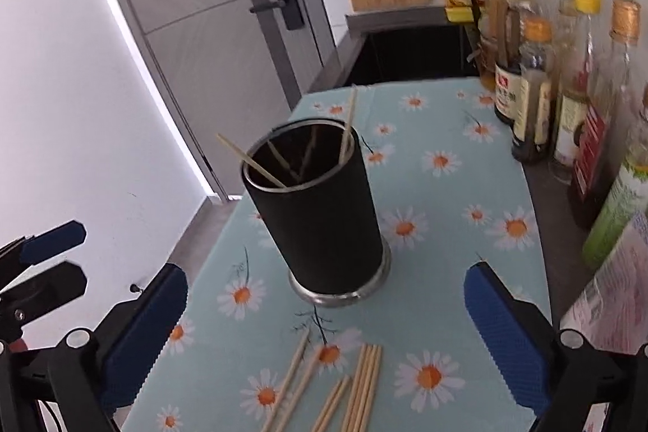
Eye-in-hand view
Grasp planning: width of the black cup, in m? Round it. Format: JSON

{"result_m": 0.10}

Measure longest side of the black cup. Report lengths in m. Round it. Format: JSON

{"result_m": 0.20}

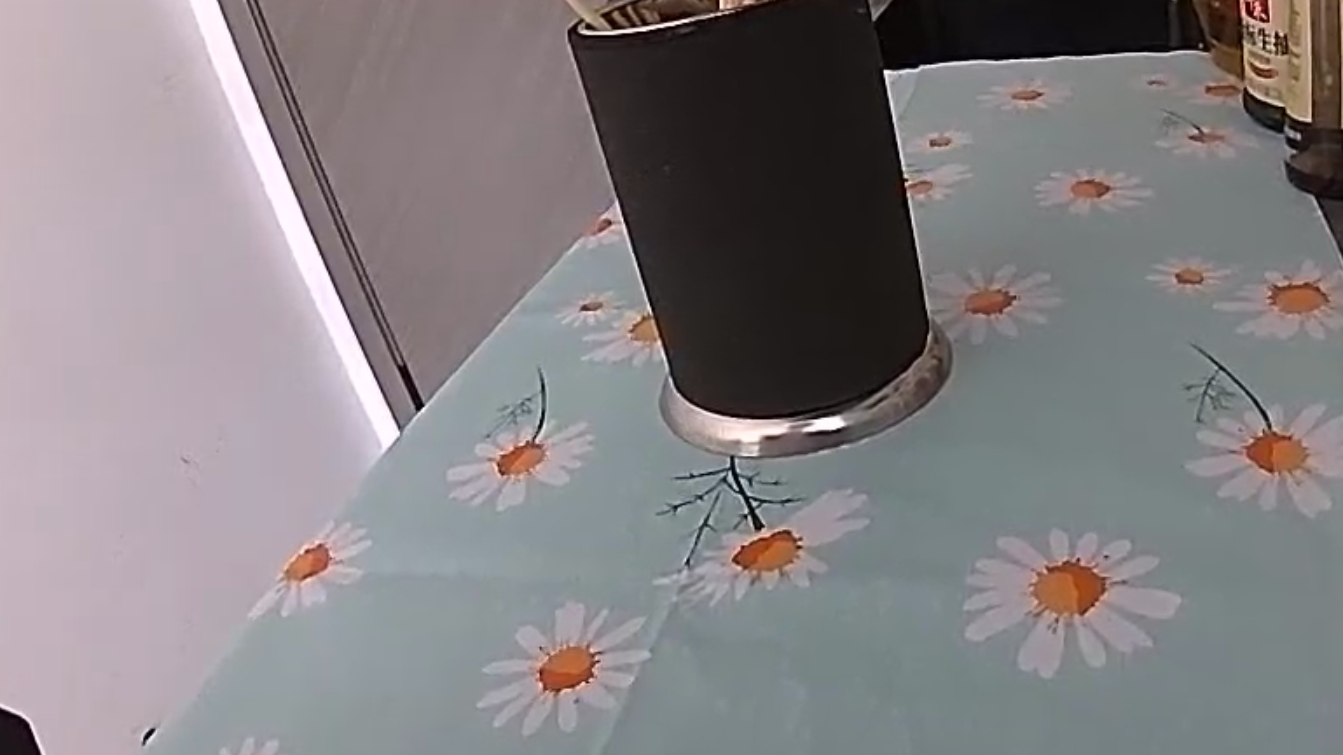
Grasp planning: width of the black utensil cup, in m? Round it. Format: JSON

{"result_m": 0.10}

